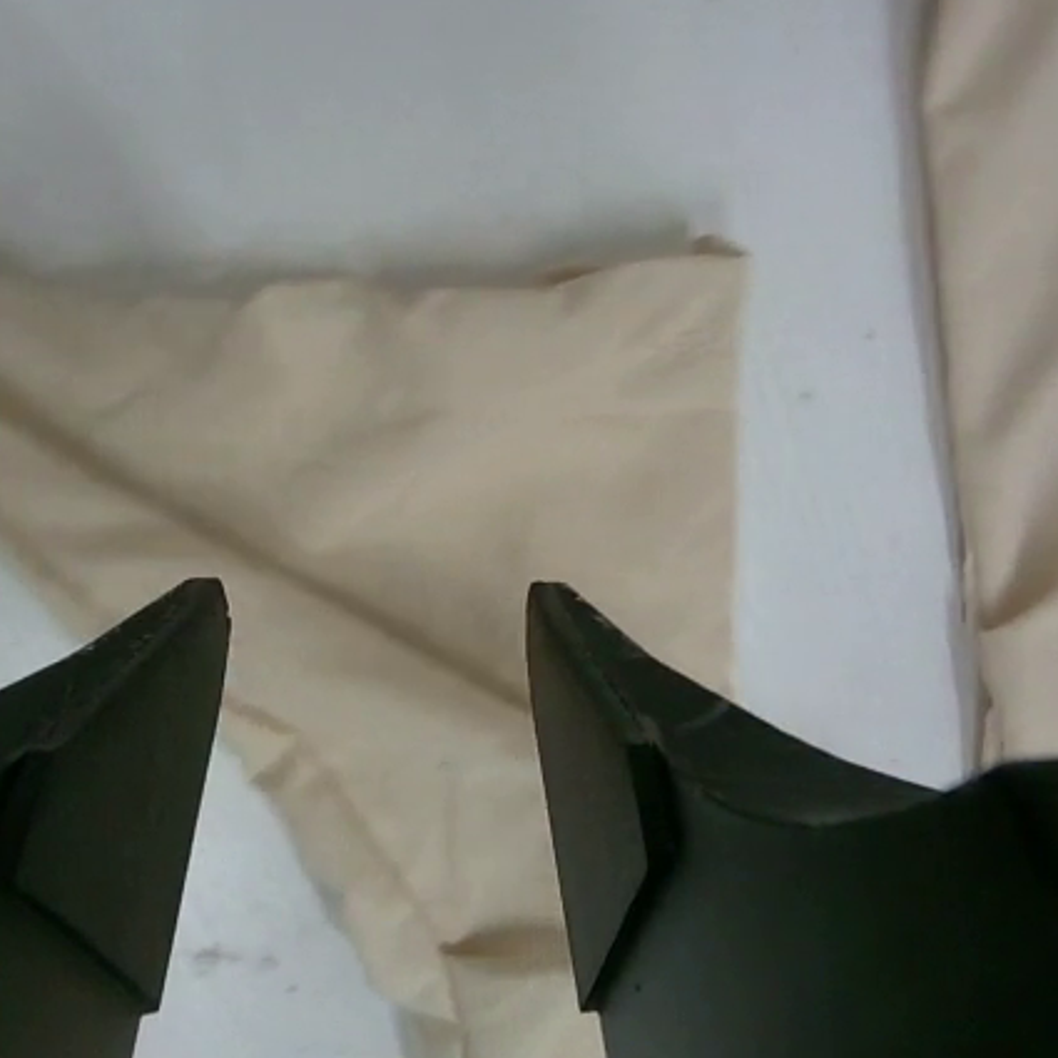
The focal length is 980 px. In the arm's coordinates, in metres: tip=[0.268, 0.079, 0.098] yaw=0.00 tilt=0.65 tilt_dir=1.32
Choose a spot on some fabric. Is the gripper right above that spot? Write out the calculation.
Fabric: pixel (379, 459)
Spot straight below the gripper: (332, 466)
Gap right in the picture ≈ 0.011 m
Gap up in the picture ≈ 0.001 m
Picture right, in the arm's axes = (cos(yaw), sin(yaw)) = (cos(0.00), sin(0.00)) = (1.000, 0.000)
Picture up, in the arm's axes = (-sin(yaw), cos(yaw)) = (0.000, 1.000)
Move = gap right × picture right + gap up × picture up = 0.011 × (1.000, 0.000) + 0.001 × (0.000, 1.000) = (0.011, 0.001) m
Target = tip + move = (0.268, 0.079) + (0.011, 0.001) = (0.279, 0.080) m
Distance to move = √(0.011² + 0.001²) = 0.011 m
Lined up (within 0.02 m)? 0.011 < 0.02, so yes
